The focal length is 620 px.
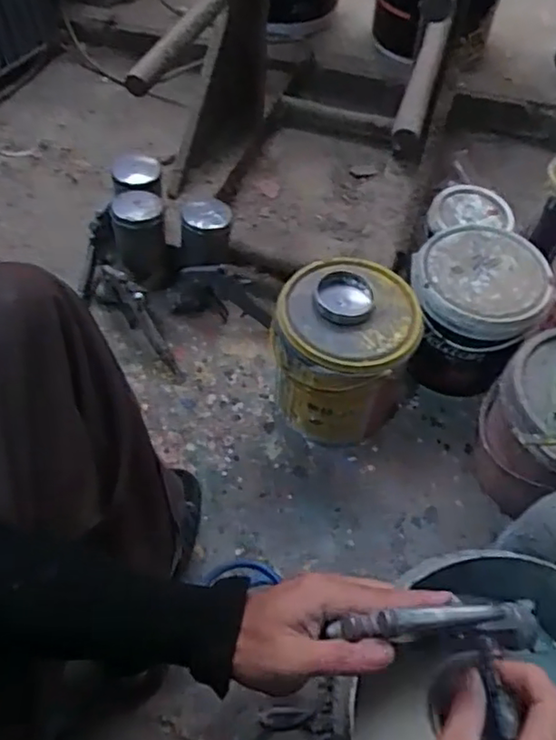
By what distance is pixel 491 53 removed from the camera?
5.327 feet

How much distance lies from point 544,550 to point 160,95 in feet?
4.130

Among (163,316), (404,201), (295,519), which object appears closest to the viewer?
(295,519)

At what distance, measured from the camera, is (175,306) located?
1.036 m

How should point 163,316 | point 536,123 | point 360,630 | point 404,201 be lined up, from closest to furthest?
1. point 360,630
2. point 163,316
3. point 404,201
4. point 536,123

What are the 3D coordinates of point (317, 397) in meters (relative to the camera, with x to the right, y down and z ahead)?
(0.051, 0.036, 0.807)

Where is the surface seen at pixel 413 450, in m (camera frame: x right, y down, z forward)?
(0.196, 0.116, 0.906)

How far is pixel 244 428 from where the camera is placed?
0.927 metres

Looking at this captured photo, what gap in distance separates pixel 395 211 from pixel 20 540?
0.906m

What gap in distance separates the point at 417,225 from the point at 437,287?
0.236 metres

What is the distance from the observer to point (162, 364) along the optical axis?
98.2cm

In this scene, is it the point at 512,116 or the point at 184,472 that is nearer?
the point at 184,472

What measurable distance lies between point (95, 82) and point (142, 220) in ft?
2.552

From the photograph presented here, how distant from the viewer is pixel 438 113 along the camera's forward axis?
3.485ft

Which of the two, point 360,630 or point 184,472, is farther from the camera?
point 184,472

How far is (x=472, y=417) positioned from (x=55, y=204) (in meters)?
0.847

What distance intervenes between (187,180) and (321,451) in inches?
23.09

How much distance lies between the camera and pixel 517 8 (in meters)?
1.609

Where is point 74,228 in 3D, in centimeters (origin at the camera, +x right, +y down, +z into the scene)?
(-37.5, -26.0, 112.6)

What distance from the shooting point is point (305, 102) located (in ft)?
4.494

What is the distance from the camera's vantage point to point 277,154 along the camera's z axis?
1.330 meters

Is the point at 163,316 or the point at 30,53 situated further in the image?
the point at 30,53

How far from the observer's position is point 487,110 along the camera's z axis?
1336 mm
